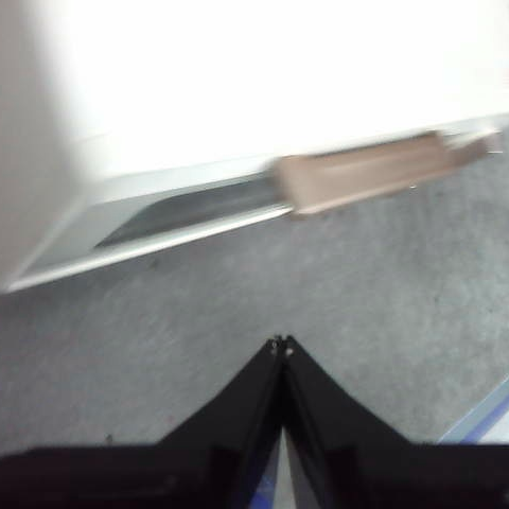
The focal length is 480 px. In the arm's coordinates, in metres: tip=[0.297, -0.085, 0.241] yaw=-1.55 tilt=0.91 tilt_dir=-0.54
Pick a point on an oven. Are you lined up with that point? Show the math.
Oven: at (253, 118)
Where the gripper would land if lowered vertically: (72, 417)
Error right in the image: about 0.004 m
Error up in the image: about 0.097 m
Image right, in the arm's axes = (cos(yaw), sin(yaw)) = (cos(-1.55), sin(-1.55)) = (0.021, -1.000)
Image up, in the arm's axes = (-sin(yaw), cos(yaw)) = (1.000, 0.021)
Move = error right * image right + error up * image up = 0.004 * (0.021, -1.000) + 0.097 * (1.000, 0.021) = (0.097, -0.002) m
Goal = tip + move = (0.297, -0.085) + (0.097, -0.002) = (0.394, -0.087) m
Length of the move = sqrt(0.097^2 + (-0.002)^2) = 0.097 m
Lined up (within 0.02 m)? 0.097 >= 0.02, so no
